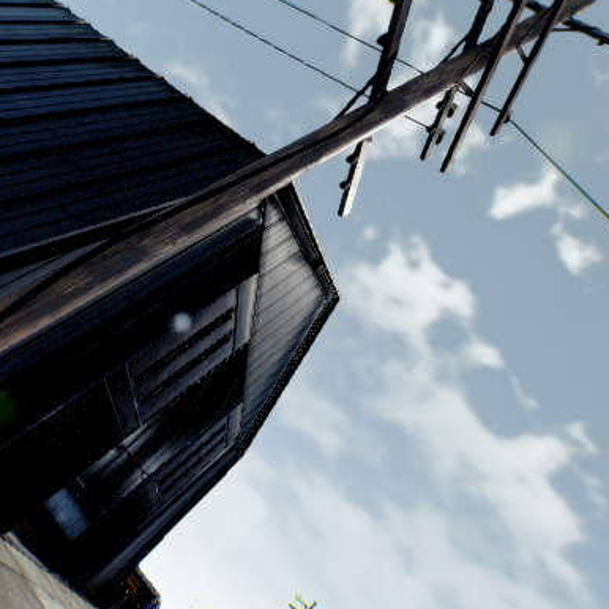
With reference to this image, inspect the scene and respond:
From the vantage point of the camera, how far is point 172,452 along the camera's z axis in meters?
32.6

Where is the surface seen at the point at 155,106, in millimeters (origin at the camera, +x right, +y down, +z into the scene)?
(-4443, -5887, 14396)

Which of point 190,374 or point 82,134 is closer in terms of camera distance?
point 82,134

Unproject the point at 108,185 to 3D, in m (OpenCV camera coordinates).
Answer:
(-4.48, -2.73, 11.14)

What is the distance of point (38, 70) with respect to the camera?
45.5 feet

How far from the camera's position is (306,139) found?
10.4 ft

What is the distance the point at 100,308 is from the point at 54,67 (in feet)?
25.3

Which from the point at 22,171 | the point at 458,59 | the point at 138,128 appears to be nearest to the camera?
the point at 458,59

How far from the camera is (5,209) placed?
9.65 meters

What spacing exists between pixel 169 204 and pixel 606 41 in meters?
8.66

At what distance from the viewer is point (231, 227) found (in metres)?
14.6

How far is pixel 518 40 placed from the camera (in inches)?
183

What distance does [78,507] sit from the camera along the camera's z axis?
91.2 ft

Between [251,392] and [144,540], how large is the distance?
36.4 feet

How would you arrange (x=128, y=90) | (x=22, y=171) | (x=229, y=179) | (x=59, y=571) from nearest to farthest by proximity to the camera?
(x=229, y=179) → (x=22, y=171) → (x=128, y=90) → (x=59, y=571)

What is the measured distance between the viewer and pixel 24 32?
15272 millimetres

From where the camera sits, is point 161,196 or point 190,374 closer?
point 161,196

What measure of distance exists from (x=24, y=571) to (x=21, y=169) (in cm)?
1203

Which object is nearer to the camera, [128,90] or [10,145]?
[10,145]

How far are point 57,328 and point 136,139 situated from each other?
5.21 m

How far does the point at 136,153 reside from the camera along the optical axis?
12366 millimetres

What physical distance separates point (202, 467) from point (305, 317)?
10.2 metres

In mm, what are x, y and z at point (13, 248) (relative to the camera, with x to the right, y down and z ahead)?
(-5264, -1034, 8860)
